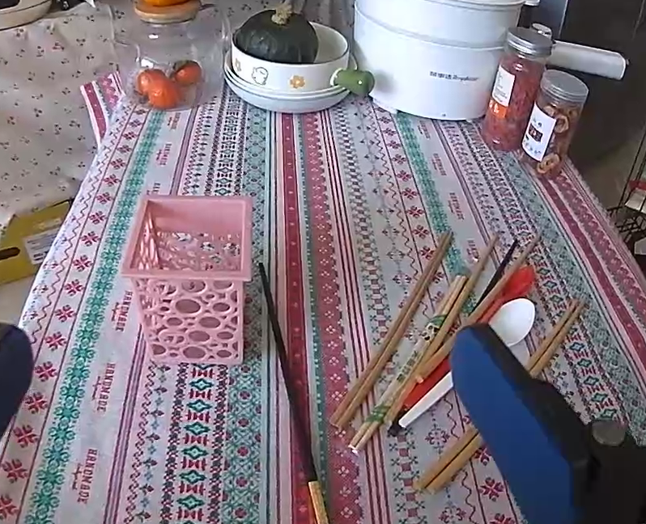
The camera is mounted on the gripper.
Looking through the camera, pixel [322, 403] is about 33.7 centimetres away.
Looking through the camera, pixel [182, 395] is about 32.7 centimetres away.
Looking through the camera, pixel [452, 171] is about 54.5 centimetres away.
